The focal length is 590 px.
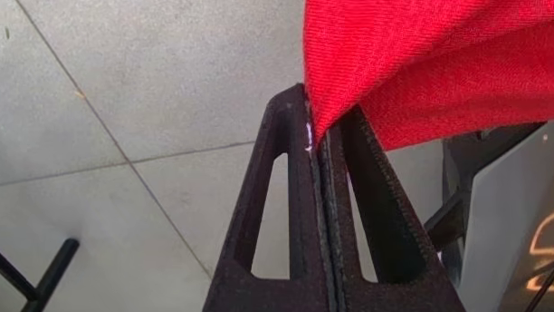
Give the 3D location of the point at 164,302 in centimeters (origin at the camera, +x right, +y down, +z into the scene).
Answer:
(-22.7, 28.9, 118.4)

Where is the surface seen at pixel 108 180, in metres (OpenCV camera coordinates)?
(-0.265, 0.037, 0.912)

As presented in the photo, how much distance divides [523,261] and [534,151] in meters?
0.141

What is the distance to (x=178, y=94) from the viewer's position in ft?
2.517

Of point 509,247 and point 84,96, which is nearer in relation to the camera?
point 509,247

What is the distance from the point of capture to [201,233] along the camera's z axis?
0.994 m

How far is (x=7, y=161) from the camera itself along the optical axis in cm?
89.9

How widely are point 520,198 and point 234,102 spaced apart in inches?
15.44

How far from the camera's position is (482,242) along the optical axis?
0.546 metres

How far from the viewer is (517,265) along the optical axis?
1.805 ft

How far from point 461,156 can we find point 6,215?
798mm

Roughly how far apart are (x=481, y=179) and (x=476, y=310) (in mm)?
182

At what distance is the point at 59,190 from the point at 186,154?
246mm

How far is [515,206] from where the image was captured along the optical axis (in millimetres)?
497

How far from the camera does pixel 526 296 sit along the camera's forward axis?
575mm

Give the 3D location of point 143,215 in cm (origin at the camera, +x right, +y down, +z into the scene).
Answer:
(-22.2, 9.5, 97.0)

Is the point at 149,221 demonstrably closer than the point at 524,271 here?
No

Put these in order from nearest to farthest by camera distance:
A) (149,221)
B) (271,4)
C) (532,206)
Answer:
(532,206) → (271,4) → (149,221)

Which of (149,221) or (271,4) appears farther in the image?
(149,221)

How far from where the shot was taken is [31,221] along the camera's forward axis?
1.013 m

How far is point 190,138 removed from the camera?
82.4 centimetres

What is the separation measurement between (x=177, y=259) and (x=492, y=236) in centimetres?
65.6

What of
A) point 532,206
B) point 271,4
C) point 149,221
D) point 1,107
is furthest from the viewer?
point 149,221
